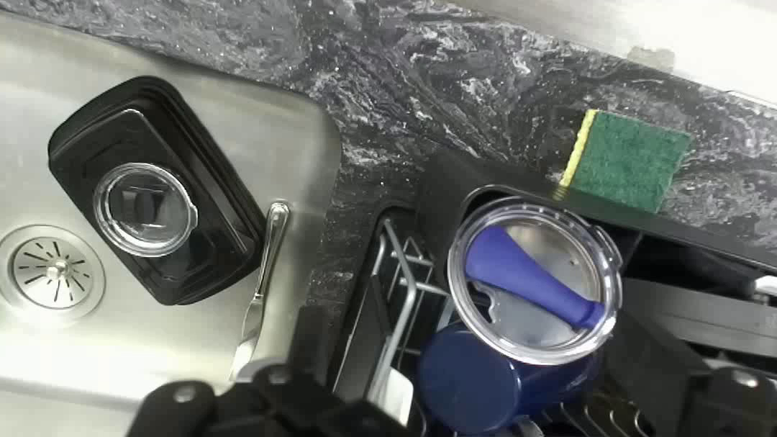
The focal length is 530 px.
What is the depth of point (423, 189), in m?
0.35
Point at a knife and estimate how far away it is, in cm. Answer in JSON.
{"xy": [268, 263], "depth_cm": 56.6}
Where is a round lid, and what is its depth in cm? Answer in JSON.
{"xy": [144, 212], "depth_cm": 48.2}
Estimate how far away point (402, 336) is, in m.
0.29
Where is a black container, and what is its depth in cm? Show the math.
Position in the image: (216, 208)
Endpoints: (91, 101), (228, 286)
Apparent span = sqrt((228 - 91)^2 + (286 - 101)^2) = 230 px
Actual span ≈ 21.8 cm
Distance from the camera = focal length * actual span / apparent span = 530 * 21.8 / 230 = 50.2 cm
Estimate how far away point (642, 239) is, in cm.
27.5
